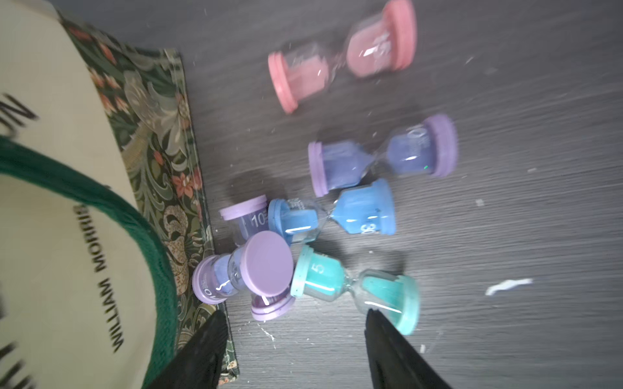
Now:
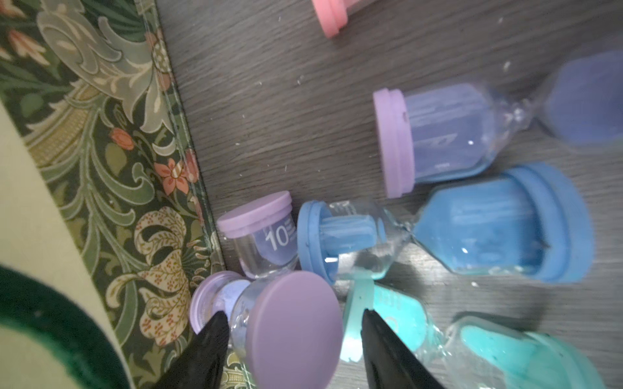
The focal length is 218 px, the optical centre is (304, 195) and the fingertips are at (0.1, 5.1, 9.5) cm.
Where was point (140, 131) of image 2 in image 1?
[165, 153]
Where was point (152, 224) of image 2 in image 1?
[171, 214]
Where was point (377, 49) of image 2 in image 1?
[315, 120]
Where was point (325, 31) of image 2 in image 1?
[285, 111]
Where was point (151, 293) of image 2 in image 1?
[170, 257]
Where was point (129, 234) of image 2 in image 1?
[161, 216]
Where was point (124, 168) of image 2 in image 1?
[159, 175]
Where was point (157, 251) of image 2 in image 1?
[173, 232]
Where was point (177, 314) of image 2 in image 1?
[182, 278]
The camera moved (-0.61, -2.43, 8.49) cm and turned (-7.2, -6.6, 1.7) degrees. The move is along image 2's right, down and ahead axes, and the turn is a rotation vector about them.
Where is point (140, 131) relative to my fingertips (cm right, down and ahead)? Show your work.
Same point in image 1: (165, 153)
Lens distortion: small
With the camera's turn undone = (165, 153) rotated by (7.2, 6.6, -1.7) degrees = (193, 131)
Parallax in x = 193 - 140 = 53 px
Pixels from centre = 193 - 304 = -111 px
Depth = (focal length * move right - pixels from centre * move ahead) / parallax = (218 * (-0.61) - (-111) * 8.49) / 53 = (-132.98 - (-942.39)) / 53 = 809.41 / 53 = 15.3 cm
Right of the camera ~ -11.5 cm
Down from the camera ~ -4.2 cm
From the fingertips = (right, down, depth) - fingertips = (-11.5, -4.2, 15.3) - (0.1, 5.1, 9.5) = (-11.6, -9.3, 5.8) cm
If I closed now, would that point be between the fingertips? no
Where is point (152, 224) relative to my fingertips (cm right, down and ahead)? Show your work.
Same point in image 1: (171, 214)
Lens distortion: small
With the camera's turn undone = (171, 214) rotated by (7.2, 6.6, -1.7) degrees = (204, 190)
Parallax in x = 204 - 152 = 52 px
Pixels from centre = 204 - 304 = -100 px
Depth = (focal length * move right - pixels from centre * move ahead) / parallax = (218 * (-0.61) - (-100) * 8.49) / 52 = (-132.98 - (-849)) / 52 = 716.02 / 52 = 13.8 cm
Right of the camera = (x - centre x) * depth / focal length = (152 - 304) * 13.8 / 218 = -9.6 cm
Down from the camera = (y - centre y) * depth / focal length = (224 - 195) * 13.8 / 218 = 1.8 cm
From the fingertips = (right, down, depth) - fingertips = (-9.6, 1.8, 13.8) - (0.1, 5.1, 9.5) = (-9.7, -3.3, 4.3) cm
If I closed now, would that point be between the fingertips? no
